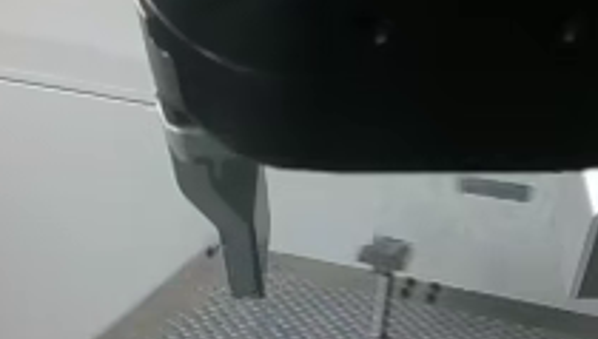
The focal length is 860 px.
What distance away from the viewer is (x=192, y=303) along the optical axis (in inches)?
35.84

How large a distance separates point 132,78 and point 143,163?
0.171 metres

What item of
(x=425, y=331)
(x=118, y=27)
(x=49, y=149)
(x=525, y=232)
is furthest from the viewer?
(x=118, y=27)

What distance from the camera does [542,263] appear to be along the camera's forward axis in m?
1.413

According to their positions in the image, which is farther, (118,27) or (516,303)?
(118,27)

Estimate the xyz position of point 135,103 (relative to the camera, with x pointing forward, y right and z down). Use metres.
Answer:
(1.583, -0.291, -0.115)

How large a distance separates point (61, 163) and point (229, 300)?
0.858 m

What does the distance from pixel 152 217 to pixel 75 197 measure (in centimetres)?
16.2

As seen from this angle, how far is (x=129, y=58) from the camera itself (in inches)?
71.52

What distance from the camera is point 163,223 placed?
5.409ft

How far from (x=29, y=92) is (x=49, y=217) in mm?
250

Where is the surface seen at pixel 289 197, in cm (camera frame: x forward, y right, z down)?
(153.9, -1.8, 5.1)

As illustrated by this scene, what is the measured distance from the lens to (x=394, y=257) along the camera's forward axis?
78.6 cm

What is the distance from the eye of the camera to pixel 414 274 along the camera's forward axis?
1.498 metres

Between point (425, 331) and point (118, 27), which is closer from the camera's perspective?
point (425, 331)

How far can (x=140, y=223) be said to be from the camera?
1.667 meters

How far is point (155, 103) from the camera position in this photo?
1573mm
